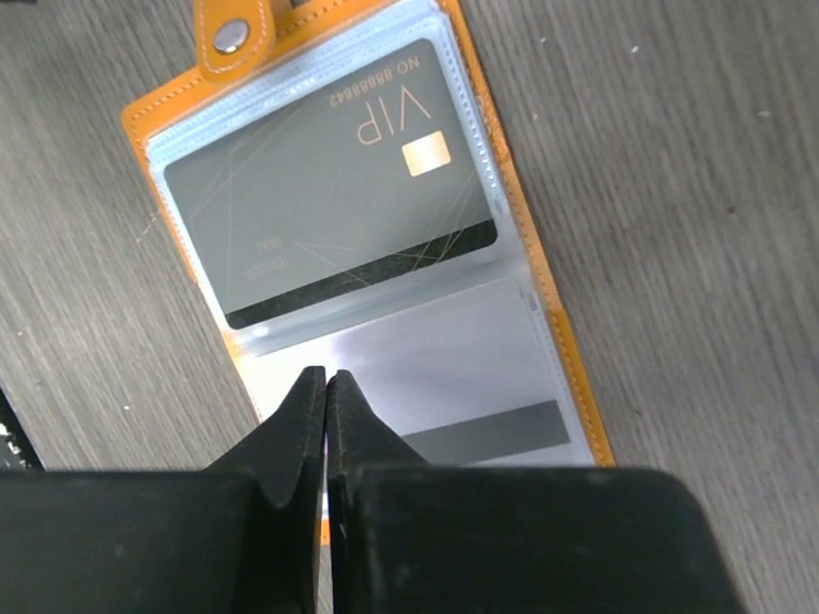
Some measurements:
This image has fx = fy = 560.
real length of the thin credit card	8.4 centimeters
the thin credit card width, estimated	5.3 centimeters
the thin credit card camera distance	15.1 centimeters
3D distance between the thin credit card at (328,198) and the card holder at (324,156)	1.1 centimeters
